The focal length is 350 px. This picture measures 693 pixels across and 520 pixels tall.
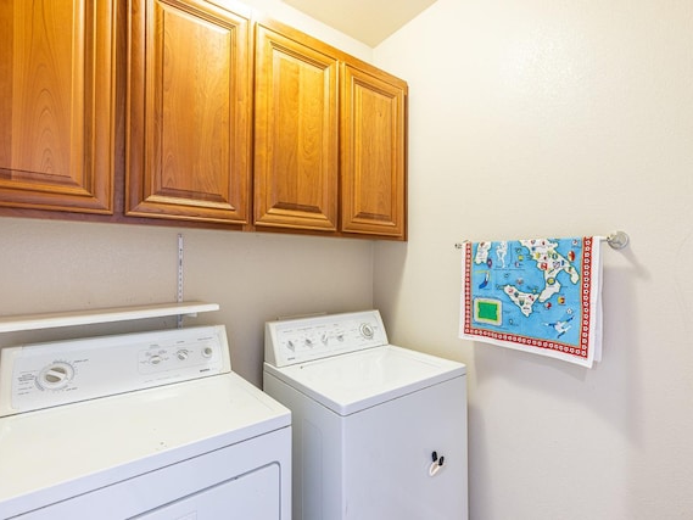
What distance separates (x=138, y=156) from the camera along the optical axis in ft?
3.58

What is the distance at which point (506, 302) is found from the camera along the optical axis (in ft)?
4.29

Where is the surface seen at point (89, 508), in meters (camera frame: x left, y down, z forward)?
(0.53, 0.51, 0.75)

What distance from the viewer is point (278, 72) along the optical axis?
1.36 m

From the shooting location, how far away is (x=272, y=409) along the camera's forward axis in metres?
1.05

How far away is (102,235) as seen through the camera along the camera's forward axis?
134 cm

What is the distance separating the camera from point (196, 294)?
151 centimetres

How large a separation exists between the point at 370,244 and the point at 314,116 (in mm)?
851

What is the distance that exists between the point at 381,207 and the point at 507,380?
937mm

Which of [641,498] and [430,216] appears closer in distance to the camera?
[641,498]

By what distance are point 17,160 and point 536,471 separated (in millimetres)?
1933

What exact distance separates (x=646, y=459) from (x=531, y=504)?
1.56 ft

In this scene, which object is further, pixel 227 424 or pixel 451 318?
pixel 451 318

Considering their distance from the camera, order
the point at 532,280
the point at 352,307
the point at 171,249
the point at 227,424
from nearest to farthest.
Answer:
the point at 227,424, the point at 532,280, the point at 171,249, the point at 352,307

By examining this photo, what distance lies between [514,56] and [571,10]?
22 cm

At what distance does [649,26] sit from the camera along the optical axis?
1022 millimetres

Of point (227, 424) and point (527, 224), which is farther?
point (527, 224)

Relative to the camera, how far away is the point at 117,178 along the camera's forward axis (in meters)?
1.08

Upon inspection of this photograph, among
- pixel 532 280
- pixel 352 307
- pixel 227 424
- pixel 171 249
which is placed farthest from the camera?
pixel 352 307

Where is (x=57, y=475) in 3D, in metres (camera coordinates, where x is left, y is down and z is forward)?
(0.60, 0.45, 0.76)

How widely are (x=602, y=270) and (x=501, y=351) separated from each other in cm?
50

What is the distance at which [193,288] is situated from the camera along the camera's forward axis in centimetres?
150

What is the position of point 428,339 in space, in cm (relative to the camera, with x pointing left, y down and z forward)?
(-41, 39, 172)
